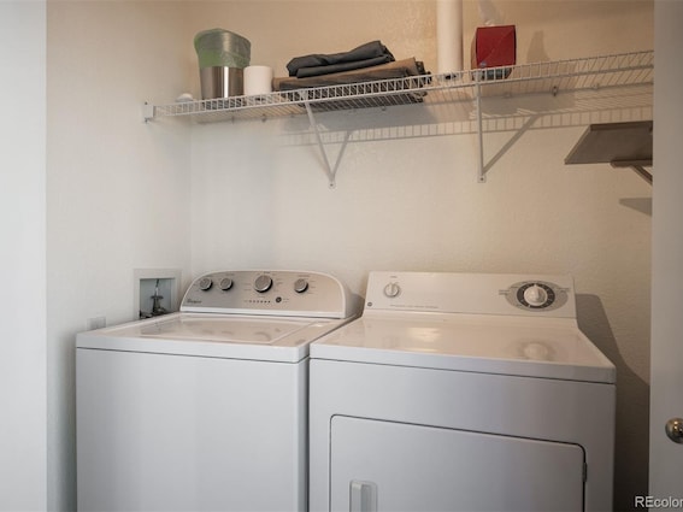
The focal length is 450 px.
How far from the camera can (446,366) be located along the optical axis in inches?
40.6

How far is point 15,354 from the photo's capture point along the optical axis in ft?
3.58

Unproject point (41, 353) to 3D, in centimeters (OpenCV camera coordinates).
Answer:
(-78, 26, 115)

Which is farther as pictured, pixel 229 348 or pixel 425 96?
pixel 425 96

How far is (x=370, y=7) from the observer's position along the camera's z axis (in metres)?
1.88

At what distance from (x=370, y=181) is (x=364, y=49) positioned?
52 centimetres

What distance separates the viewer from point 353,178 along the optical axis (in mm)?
1892

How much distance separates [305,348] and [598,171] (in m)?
1.23

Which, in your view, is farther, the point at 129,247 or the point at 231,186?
the point at 231,186

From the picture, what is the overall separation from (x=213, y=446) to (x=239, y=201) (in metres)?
1.15

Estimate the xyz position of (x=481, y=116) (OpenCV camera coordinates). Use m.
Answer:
(0.53, -0.53, 1.72)

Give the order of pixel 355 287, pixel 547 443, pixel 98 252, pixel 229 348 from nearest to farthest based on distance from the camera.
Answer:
1. pixel 547 443
2. pixel 229 348
3. pixel 98 252
4. pixel 355 287

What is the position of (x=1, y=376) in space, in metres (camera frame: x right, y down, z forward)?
(-0.82, 0.29, 1.07)

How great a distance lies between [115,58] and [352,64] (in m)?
0.84

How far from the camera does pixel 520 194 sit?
1.70 metres

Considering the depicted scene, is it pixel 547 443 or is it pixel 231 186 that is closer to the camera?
pixel 547 443

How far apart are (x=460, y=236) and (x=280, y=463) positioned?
3.53 ft

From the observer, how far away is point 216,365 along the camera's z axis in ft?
3.79

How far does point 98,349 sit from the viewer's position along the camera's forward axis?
1264 millimetres

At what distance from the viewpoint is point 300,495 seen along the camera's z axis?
3.66ft

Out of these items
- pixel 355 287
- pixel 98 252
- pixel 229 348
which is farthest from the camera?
pixel 355 287

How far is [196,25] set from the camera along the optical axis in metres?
2.07

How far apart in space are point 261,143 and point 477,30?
98 cm
